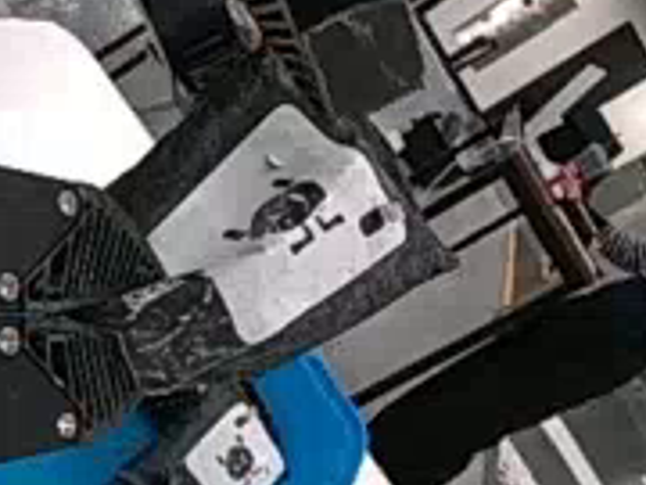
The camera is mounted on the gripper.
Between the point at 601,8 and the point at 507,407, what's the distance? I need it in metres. 4.671
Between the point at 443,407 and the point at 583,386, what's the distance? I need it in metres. 0.351
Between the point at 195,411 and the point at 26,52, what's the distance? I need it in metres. 0.324
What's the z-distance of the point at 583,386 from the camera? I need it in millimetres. 1854
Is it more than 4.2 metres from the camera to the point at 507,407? No
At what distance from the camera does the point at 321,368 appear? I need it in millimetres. 587
